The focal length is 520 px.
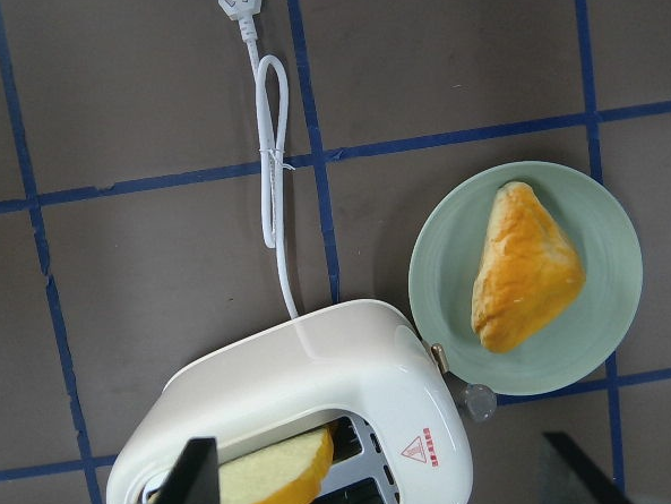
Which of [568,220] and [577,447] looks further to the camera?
[568,220]

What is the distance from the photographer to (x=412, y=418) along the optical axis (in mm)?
308

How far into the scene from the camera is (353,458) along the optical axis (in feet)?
1.03

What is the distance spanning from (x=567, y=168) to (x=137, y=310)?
0.39m

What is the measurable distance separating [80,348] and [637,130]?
52.6cm

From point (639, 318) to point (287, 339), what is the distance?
32.0cm

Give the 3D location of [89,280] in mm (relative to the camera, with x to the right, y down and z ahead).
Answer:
(-215, 25, 459)

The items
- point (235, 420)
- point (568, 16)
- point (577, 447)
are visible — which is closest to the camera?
point (577, 447)

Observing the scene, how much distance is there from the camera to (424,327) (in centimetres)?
44.7

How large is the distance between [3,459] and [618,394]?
57.0 centimetres

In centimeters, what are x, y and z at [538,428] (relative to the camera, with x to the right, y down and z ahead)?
(18.8, 16.4, 48.3)

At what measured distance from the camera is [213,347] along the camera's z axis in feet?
1.53

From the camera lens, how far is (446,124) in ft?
1.47

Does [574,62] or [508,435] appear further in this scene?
[508,435]

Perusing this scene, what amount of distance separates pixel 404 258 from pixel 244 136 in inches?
6.83

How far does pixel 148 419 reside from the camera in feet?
1.18

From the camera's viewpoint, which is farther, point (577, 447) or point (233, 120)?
point (233, 120)

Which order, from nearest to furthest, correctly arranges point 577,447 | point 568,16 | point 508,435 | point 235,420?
point 577,447
point 235,420
point 568,16
point 508,435

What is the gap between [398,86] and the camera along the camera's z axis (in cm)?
44.2

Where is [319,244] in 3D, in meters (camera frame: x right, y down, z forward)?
(-0.014, -0.007, 0.458)

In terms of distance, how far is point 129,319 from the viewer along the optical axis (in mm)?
464

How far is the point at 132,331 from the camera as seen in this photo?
1.527 feet

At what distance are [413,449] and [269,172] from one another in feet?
0.80
